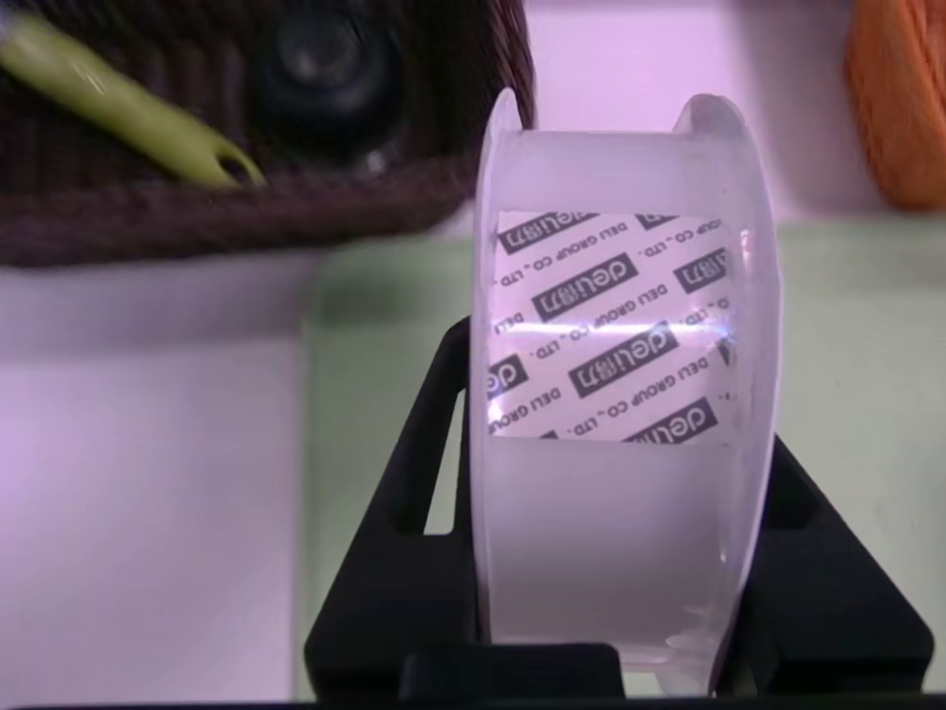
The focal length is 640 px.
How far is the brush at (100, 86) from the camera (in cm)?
30.4
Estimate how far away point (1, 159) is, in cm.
32.0
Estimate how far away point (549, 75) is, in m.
0.385
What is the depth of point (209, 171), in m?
0.306
